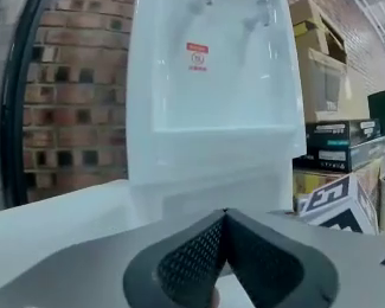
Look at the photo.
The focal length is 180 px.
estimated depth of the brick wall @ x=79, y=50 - 45.8 centimetres
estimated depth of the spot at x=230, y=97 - 25.9 centimetres
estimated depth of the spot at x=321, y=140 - 46.2 centimetres
